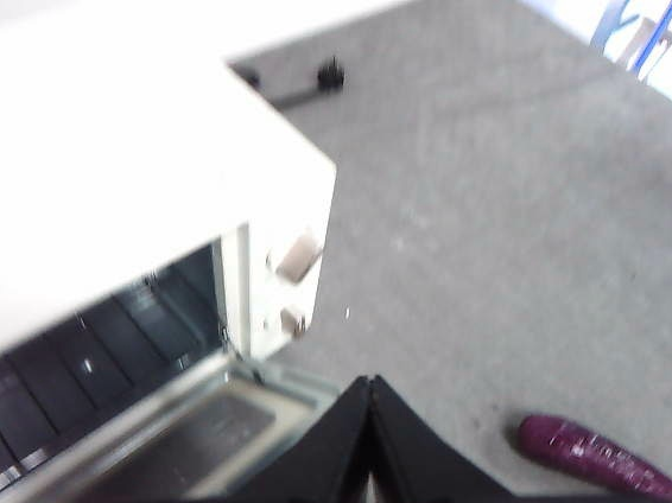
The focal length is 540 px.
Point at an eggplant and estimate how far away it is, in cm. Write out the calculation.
Position in the image: (556, 441)
Opposite edges: (604, 485), (620, 445)
Span in the image = √((620 − 604)² + (485 − 445)²) = 43 px
Real span ≈ 3.5 cm
Depth = focal length × real span / span in the image = 540 × 3.5 / 43 = 44.0 cm
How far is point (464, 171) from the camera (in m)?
0.656
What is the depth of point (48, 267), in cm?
24.9
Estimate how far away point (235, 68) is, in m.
0.701
